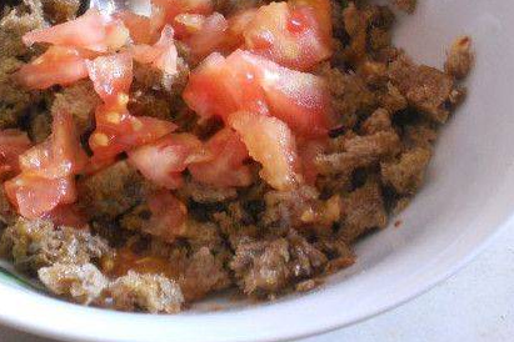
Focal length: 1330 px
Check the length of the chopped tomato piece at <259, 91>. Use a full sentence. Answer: The span of the chopped tomato piece at <259, 91> along its longest direction is 0.037 meters.
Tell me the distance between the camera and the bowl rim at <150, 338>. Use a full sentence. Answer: From where the picture was taken, the bowl rim at <150, 338> is about 0.276 meters away.
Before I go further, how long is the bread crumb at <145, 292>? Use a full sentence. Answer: The maximum extent of the bread crumb at <145, 292> is roughly 0.017 meters.
